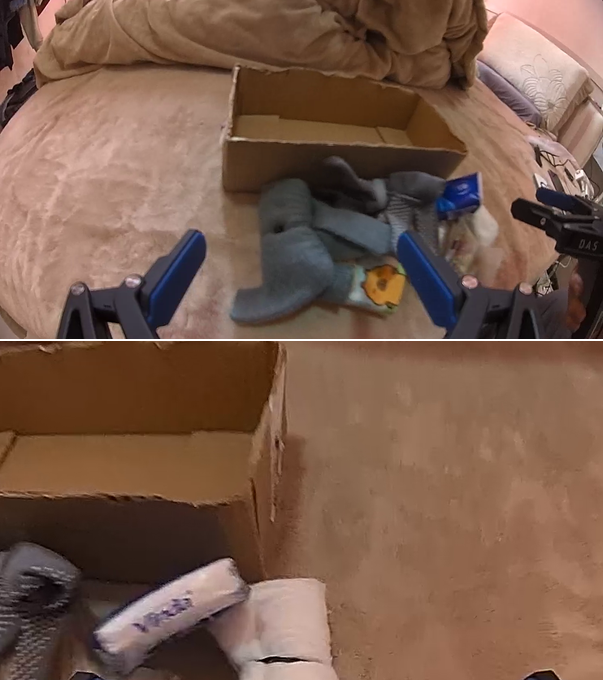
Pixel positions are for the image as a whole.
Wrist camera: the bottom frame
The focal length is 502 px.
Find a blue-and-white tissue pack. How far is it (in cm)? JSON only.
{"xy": [171, 617], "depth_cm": 16.1}
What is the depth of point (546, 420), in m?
0.317
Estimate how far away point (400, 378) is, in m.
0.348
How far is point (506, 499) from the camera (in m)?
0.269
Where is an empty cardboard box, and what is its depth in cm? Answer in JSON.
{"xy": [62, 519], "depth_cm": 19.6}
